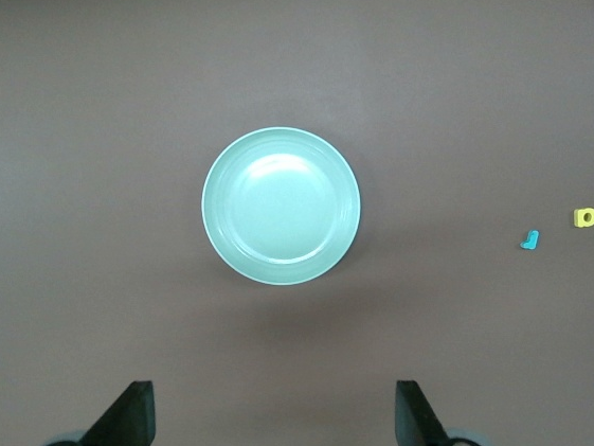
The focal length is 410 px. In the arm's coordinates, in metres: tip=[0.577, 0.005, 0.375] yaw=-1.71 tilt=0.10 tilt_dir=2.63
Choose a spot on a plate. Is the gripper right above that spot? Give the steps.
Plate: at (281, 193)
Going straight down, the gripper lands at: (304, 230)
Gap right in the picture ≈ -0.028 m
Gap up in the picture ≈ 0.048 m
Picture right, in the arm's axes = (cos(yaw), sin(yaw)) = (cos(-1.71), sin(-1.71)) = (-0.139, -0.990)
Picture up, in the arm's axes = (-sin(yaw), cos(yaw)) = (0.990, -0.139)
Move = gap right × picture right + gap up × picture up = -0.028 × (-0.139, -0.990) + 0.048 × (0.990, -0.139) = (0.051, 0.021) m
New position = tip + move = (0.577, 0.005) + (0.051, 0.021) = (0.628, 0.026) m
Length of the move = √(0.051² + 0.021²) = 0.055 m
Lined up (within 0.02 m)? 0.055 ≥ 0.02, so no
